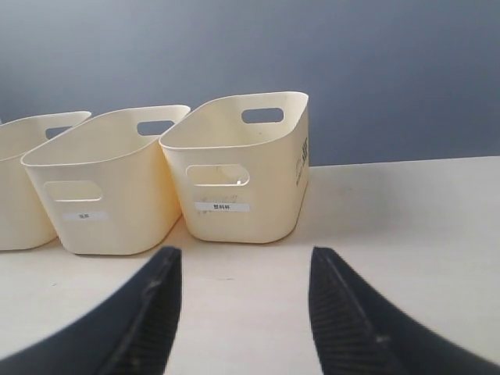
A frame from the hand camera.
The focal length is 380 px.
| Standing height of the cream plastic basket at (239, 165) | 14 cm |
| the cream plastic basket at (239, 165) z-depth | 44 cm |
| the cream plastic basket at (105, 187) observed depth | 46 cm |
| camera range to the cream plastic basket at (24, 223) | 55 cm |
